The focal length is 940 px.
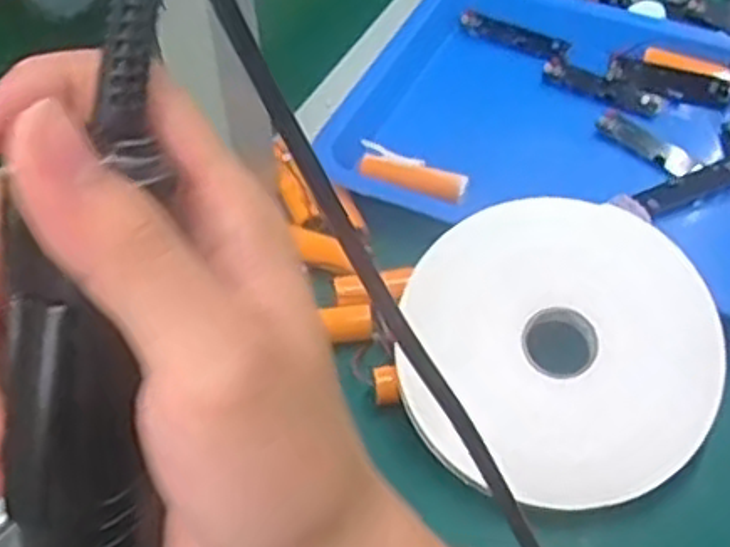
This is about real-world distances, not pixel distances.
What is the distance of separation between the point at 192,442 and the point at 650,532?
365 millimetres

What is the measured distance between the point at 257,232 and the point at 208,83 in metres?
0.341

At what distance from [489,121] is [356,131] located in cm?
10.2

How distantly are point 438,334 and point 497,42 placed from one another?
316mm

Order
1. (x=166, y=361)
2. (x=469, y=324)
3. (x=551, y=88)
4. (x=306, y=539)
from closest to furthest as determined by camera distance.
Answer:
1. (x=166, y=361)
2. (x=306, y=539)
3. (x=469, y=324)
4. (x=551, y=88)

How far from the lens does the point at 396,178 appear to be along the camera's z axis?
0.629m

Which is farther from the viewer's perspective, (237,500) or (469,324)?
(469,324)

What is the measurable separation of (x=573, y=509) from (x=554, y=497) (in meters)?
0.011

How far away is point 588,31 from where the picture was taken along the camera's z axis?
2.434ft

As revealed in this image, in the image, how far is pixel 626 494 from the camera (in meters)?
0.495

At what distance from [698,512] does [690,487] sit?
0.014 m

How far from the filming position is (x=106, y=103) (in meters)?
0.203

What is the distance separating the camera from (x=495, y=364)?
518 millimetres

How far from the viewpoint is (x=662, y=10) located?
0.759m

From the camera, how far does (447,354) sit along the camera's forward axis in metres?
0.519

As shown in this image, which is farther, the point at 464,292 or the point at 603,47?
the point at 603,47

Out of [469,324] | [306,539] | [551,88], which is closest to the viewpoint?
[306,539]

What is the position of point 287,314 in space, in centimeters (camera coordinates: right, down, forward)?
(-1.7, 0.9, 21.0)

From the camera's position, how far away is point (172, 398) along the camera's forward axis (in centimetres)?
18.3

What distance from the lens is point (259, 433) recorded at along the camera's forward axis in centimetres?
18.7

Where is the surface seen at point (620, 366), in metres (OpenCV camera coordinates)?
(0.142, 0.052, 0.519)

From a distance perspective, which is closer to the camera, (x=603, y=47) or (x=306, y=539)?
(x=306, y=539)

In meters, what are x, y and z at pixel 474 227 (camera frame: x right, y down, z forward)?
(0.063, -0.027, 0.543)
